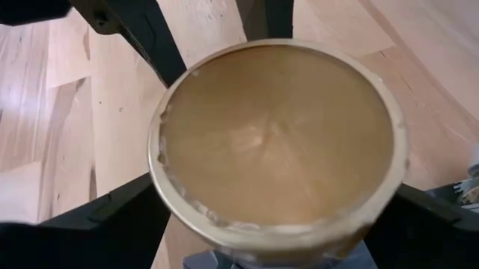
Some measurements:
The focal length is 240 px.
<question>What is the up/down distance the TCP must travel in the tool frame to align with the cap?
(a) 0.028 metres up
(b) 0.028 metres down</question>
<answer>a</answer>
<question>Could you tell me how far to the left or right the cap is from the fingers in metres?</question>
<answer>0.003 metres right</answer>
